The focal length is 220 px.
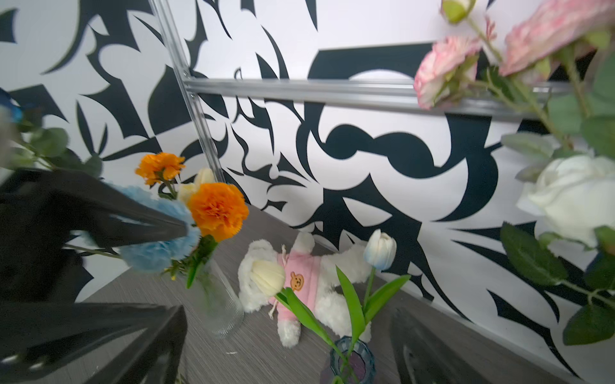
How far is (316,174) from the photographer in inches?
21.48

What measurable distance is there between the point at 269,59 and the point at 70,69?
46.4 cm

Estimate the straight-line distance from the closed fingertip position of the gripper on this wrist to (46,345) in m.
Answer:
0.134

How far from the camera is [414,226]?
1.452 ft

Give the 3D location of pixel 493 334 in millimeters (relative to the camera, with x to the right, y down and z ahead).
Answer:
(393, 262, 428)

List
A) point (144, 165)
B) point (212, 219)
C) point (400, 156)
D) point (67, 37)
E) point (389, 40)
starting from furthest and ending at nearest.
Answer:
point (67, 37) → point (400, 156) → point (144, 165) → point (389, 40) → point (212, 219)

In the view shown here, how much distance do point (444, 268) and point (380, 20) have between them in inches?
17.25

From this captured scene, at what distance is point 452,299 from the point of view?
18.01 inches

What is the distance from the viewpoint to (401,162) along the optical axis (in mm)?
395

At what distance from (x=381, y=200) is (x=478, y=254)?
18.6cm

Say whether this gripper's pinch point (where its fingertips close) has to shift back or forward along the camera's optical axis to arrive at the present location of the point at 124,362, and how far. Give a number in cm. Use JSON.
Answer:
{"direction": "back", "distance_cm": 3.1}

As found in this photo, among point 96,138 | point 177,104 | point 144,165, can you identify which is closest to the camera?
point 144,165

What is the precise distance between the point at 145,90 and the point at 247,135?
12.11 inches

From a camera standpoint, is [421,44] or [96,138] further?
[96,138]

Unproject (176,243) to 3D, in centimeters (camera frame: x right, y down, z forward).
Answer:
(-12.1, 4.7, 21.9)

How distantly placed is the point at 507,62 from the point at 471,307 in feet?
1.461

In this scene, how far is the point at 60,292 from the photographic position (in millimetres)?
147

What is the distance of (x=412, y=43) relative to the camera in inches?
11.75

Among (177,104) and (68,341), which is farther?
(177,104)

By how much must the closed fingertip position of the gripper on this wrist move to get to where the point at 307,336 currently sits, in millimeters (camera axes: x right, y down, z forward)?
(23, 229, 354)

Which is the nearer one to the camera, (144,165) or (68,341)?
(68,341)

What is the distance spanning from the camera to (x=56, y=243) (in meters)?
0.148

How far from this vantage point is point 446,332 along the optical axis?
1.407 ft

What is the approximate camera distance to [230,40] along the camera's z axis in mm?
498

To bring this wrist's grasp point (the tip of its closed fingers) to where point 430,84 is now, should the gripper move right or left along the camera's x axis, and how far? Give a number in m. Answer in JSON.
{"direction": "right", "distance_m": 0.145}

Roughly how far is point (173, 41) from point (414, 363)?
31.75 inches

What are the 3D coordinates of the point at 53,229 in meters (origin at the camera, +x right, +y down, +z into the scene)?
(-0.162, 0.023, 0.143)
